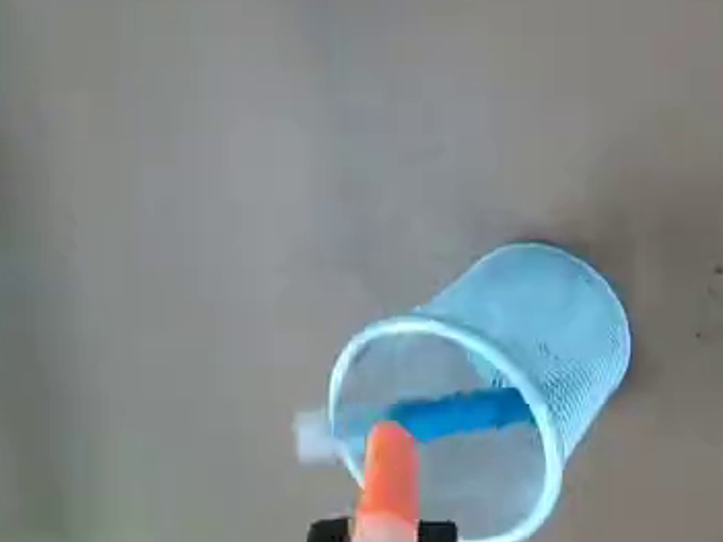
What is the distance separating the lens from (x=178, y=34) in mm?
409

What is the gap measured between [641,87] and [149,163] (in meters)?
0.273

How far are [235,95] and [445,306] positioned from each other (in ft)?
0.592

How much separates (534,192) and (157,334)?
0.877ft

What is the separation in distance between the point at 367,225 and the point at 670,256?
142mm

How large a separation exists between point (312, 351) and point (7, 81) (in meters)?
0.251

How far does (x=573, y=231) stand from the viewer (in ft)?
1.067

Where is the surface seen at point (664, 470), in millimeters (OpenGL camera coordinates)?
(132, -87, -337)

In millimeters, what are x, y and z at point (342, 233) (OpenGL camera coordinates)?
(-8, 18, -392)

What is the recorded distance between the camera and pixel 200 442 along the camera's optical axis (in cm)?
50.8

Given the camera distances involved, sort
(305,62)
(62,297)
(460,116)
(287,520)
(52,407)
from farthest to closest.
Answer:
(52,407) → (62,297) → (287,520) → (305,62) → (460,116)

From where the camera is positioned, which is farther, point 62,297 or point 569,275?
point 62,297

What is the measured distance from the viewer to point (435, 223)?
0.361 m

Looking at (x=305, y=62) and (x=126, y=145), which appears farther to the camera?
(x=126, y=145)

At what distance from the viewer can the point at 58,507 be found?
2.078 feet

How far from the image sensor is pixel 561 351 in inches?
10.91

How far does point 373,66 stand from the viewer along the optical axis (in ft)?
1.156

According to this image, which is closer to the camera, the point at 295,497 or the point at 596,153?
the point at 596,153

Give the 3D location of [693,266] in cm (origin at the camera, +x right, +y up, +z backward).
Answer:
(13.0, 0.2, -30.2)

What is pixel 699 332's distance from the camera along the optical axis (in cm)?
30.9

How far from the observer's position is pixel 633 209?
1.009 ft

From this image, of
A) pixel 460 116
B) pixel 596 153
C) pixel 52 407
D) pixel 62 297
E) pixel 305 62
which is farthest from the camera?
pixel 52 407

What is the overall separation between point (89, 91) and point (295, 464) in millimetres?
241
